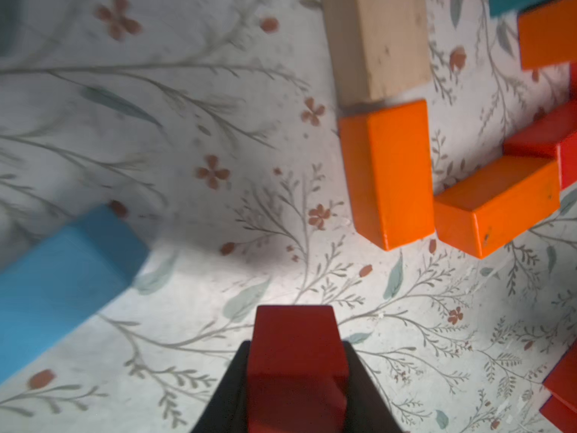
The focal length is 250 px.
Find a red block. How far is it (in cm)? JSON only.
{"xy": [298, 371], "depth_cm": 7.1}
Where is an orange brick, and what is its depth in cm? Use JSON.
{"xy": [383, 138], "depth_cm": 10.5}
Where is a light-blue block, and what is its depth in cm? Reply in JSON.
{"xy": [41, 297], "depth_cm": 8.3}
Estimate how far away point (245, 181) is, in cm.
12.1
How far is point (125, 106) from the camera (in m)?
0.101
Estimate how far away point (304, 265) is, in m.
0.141
